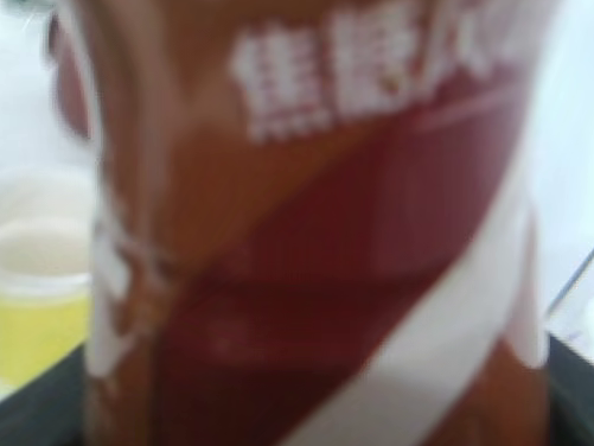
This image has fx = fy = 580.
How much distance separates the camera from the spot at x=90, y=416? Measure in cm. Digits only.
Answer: 7.7
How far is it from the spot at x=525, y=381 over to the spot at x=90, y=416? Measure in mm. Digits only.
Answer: 58
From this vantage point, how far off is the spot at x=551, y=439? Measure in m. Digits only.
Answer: 0.071
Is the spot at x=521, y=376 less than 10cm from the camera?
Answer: Yes.
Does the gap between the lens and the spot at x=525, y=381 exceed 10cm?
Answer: No.
